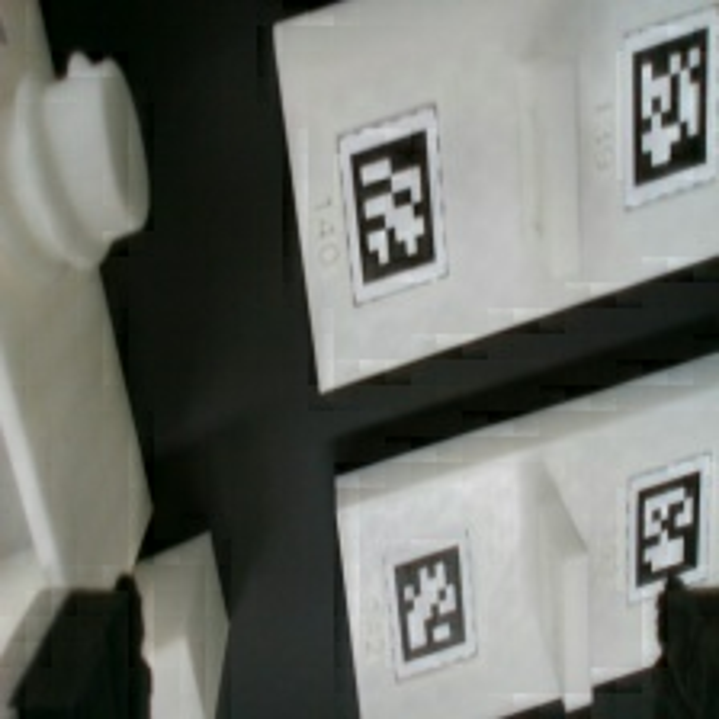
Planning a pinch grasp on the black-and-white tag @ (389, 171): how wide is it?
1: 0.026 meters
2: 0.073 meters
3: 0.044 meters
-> 1
